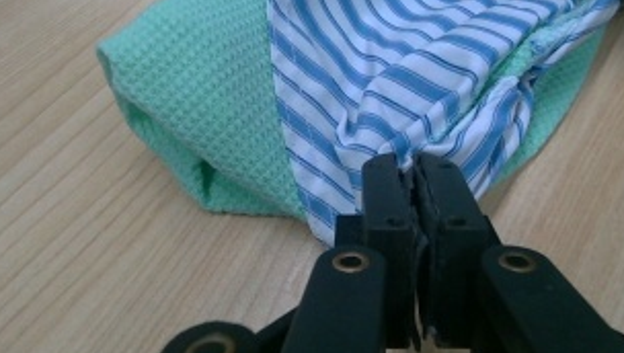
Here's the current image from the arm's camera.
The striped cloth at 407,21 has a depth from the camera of 0.141 meters.
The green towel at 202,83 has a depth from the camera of 0.115 meters.
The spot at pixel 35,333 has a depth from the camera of 0.130 meters.
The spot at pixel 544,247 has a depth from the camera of 0.118 meters.
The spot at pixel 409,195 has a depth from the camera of 0.099 meters.
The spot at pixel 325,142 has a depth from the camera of 0.115 meters.
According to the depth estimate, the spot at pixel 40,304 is 0.134 meters from the camera.
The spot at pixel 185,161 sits 0.135 meters from the camera.
